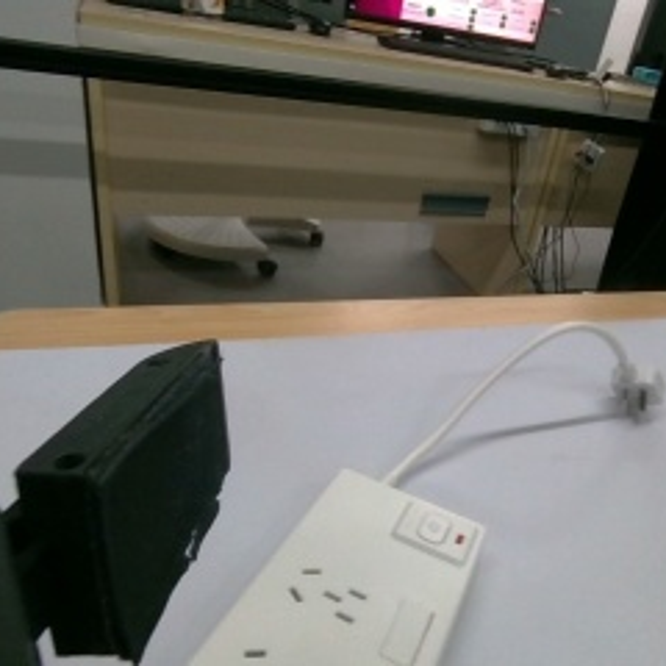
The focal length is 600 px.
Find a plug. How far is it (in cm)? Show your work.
Position in the image: (639, 384)
Edges: (619, 399), (657, 371)
Span in pixels = √((657 − 619)² + (399 − 371)²) = 47 px
Physical span ≈ 3.5 cm
Distance from the camera = focal length × physical span ÷ span in pixels = 600 × 3.5 ÷ 47 = 44.7 cm
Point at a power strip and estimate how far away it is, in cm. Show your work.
Position in the image: (353, 595)
Edges: (268, 566), (446, 637)
Span in pixels = √((446 − 268)² + (637 − 566)²) = 192 px
Physical span ≈ 8.3 cm
Distance from the camera = focal length × physical span ÷ span in pixels = 600 × 8.3 ÷ 192 = 25.9 cm
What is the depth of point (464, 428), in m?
0.422
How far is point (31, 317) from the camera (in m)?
0.474
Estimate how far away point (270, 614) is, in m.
0.247
